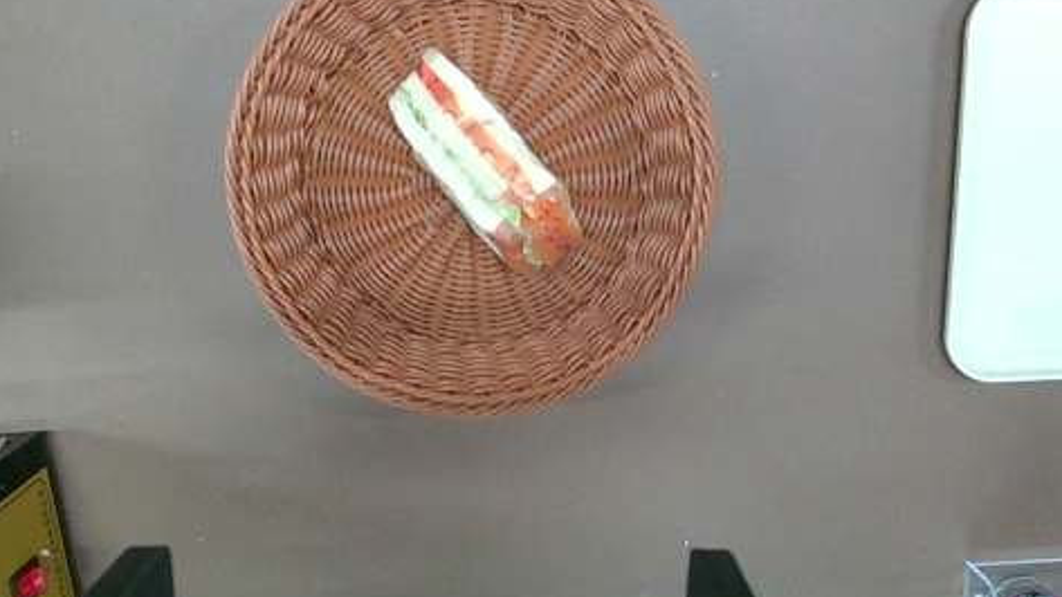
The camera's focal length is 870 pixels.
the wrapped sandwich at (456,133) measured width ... 2.0 inches
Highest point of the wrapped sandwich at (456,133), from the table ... 4.9 inches
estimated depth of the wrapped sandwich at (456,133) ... 19.4 inches
